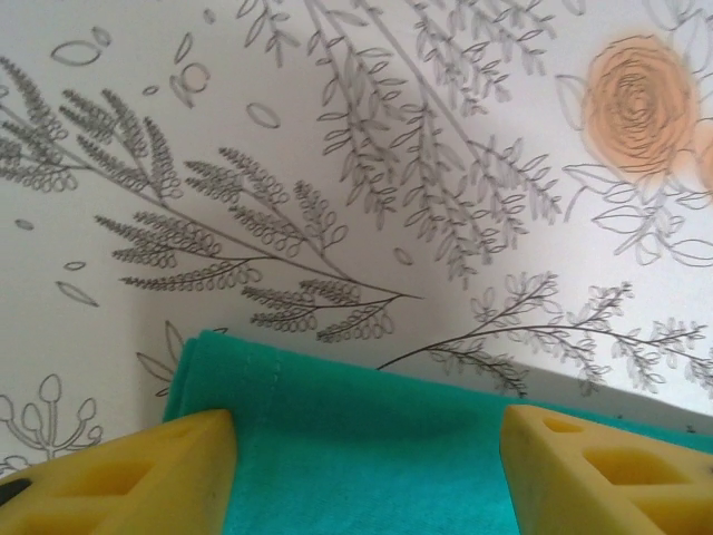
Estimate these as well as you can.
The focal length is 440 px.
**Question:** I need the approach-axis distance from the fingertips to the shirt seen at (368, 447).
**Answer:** Roughly 6 millimeters ahead of the tips.

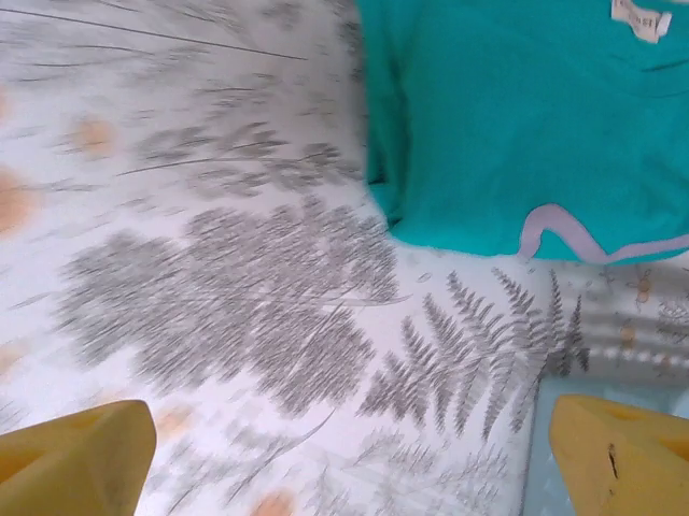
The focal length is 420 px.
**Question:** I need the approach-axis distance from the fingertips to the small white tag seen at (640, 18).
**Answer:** Roughly 187 millimeters ahead of the tips.

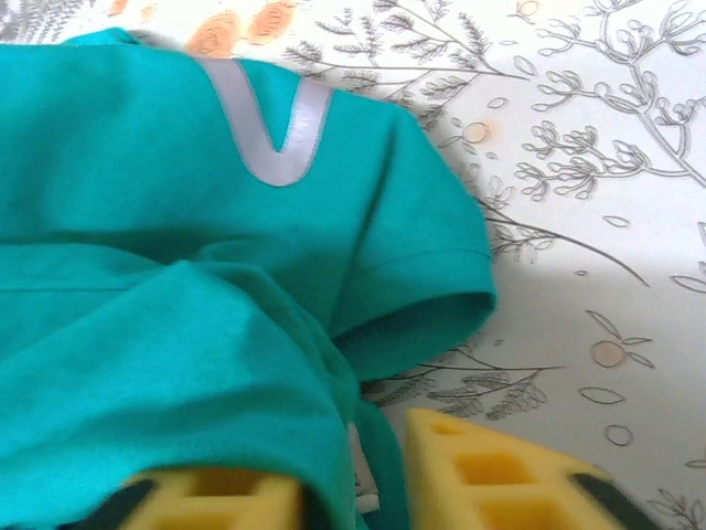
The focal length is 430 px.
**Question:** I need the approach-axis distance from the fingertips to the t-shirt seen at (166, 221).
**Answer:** Roughly 57 millimeters ahead of the tips.

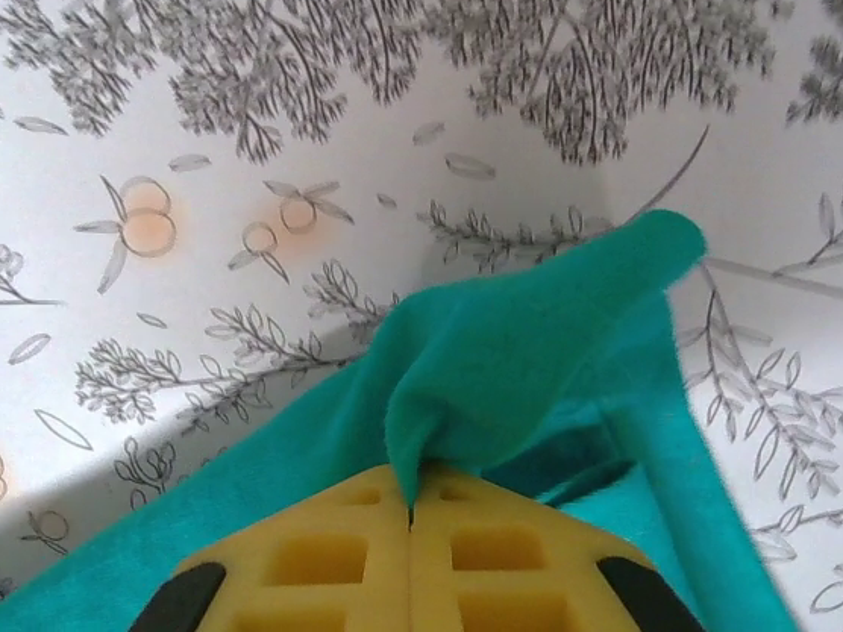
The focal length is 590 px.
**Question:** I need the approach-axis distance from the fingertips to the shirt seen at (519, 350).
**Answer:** Roughly 12 millimeters ahead of the tips.

